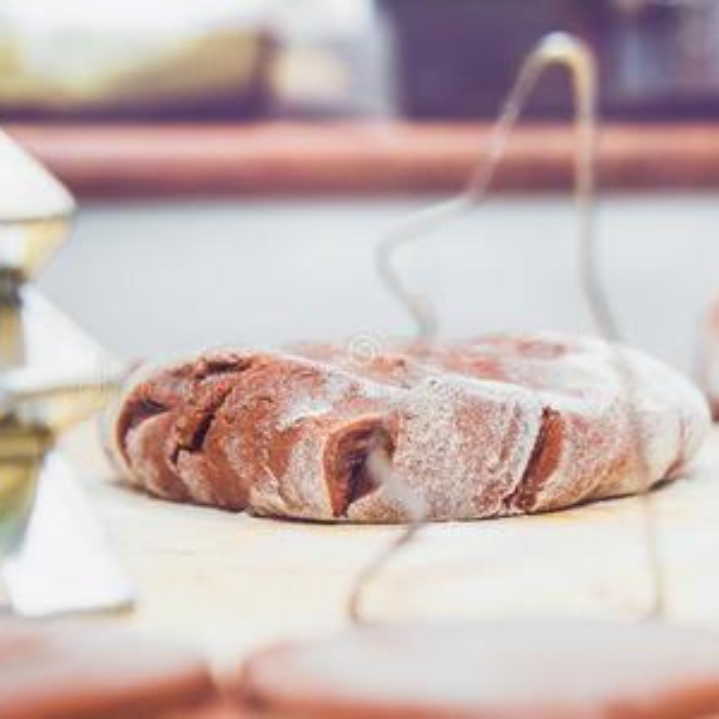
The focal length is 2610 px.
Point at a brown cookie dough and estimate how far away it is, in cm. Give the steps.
Location: (408, 415)
Edge pixels: (116, 434), (705, 420)
Size in the image = √((705 - 116)² + (434 - 420)²) = 589 px
Physical size ≈ 10.3 cm
Depth = focal length · physical size / size in the image = 2610 · 10.3 / 589 = 45.6 cm
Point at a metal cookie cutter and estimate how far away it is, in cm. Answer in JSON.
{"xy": [41, 363], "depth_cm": 37.9}
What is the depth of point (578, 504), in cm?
47.2
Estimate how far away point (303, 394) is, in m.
0.45
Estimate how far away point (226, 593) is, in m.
0.40
